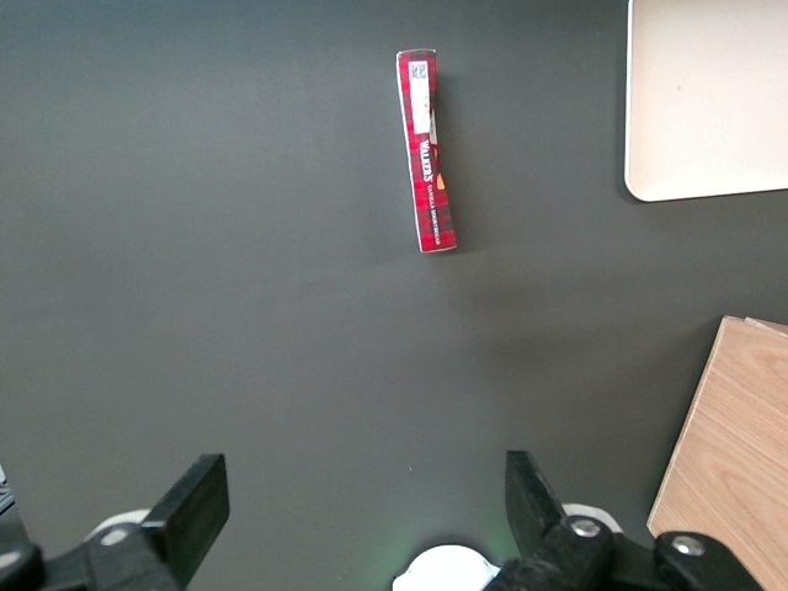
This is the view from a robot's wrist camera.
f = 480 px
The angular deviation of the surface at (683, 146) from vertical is 90 degrees.
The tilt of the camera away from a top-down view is 14 degrees.
